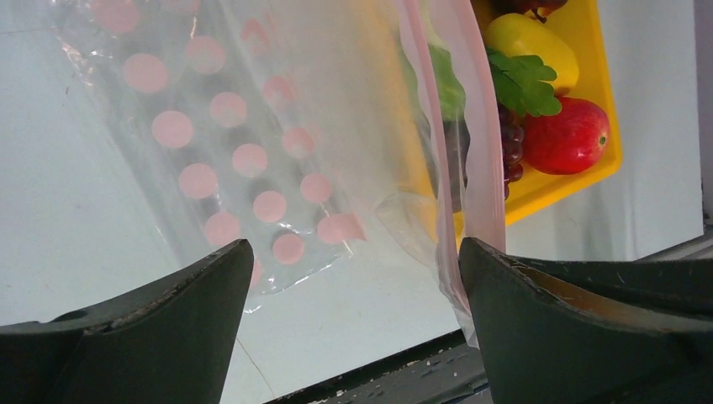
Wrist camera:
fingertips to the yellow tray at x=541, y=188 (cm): 27.8
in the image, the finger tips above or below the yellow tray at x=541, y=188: below
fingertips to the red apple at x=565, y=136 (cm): 28.6
